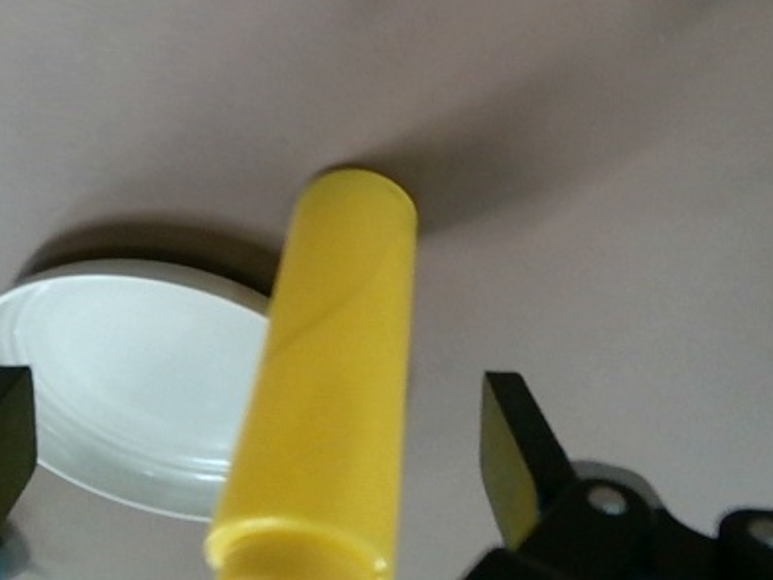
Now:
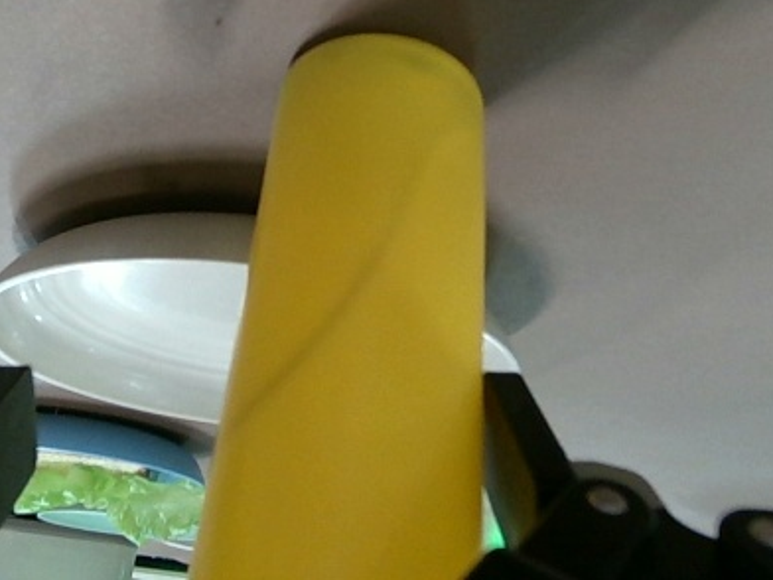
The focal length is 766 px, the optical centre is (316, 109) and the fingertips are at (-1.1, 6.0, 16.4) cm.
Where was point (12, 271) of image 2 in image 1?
[27, 281]
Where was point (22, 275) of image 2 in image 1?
[38, 282]
